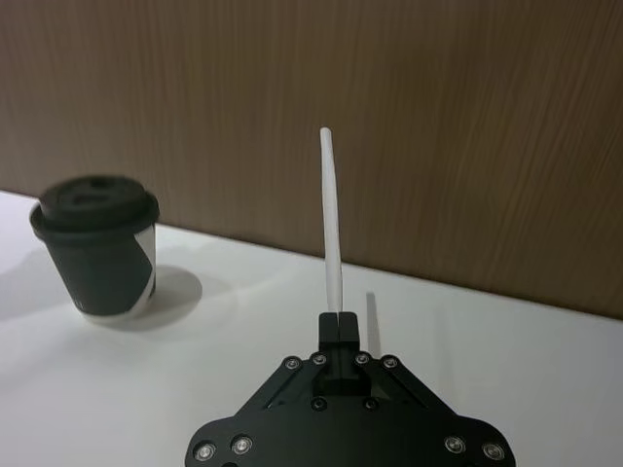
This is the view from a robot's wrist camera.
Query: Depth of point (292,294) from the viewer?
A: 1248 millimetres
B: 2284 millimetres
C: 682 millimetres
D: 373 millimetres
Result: D
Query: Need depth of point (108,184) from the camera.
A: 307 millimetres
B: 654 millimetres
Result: A
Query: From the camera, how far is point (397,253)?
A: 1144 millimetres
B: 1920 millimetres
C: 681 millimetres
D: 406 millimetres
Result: D
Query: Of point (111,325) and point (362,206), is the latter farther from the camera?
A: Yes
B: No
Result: A
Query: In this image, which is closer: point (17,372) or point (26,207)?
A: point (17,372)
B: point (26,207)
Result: A
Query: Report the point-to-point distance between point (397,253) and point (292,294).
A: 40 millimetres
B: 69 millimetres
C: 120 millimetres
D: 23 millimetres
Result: C
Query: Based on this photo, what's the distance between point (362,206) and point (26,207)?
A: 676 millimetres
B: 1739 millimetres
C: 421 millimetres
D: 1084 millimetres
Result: C
